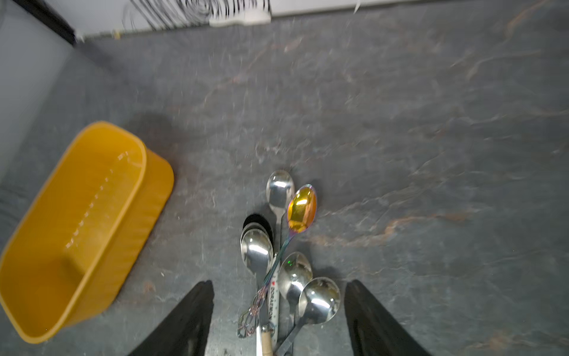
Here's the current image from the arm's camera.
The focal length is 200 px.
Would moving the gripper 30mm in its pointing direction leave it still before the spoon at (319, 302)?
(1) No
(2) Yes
(2) Yes
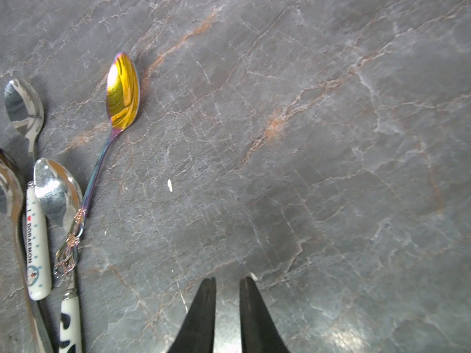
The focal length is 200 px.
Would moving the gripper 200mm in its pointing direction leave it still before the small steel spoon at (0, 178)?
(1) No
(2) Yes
(1) No
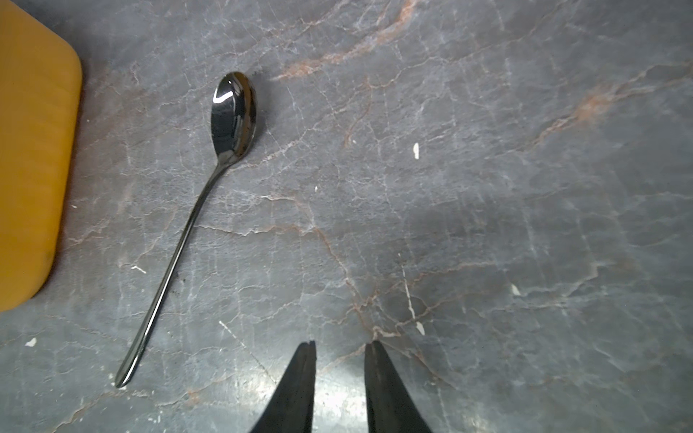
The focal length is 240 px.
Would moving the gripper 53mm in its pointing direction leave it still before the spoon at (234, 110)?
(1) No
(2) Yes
(2) Yes
